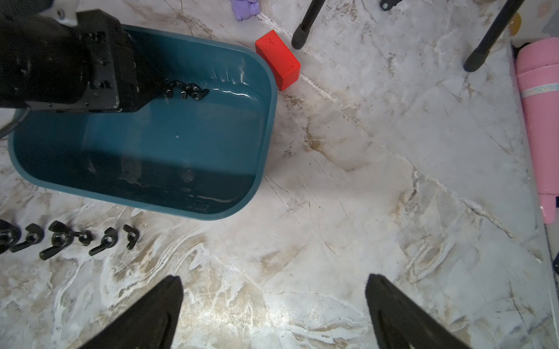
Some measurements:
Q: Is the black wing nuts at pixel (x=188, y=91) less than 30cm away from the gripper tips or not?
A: Yep
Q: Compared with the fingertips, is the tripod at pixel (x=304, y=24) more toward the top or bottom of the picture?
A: Top
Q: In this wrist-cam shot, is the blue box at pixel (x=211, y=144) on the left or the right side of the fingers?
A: left
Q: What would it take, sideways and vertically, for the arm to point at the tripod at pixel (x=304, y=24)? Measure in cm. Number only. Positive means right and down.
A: +3, -13
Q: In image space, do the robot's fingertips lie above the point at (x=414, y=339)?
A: Yep
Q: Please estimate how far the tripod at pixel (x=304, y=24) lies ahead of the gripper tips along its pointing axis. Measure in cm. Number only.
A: 23
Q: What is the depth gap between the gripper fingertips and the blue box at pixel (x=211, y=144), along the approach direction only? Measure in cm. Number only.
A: 17
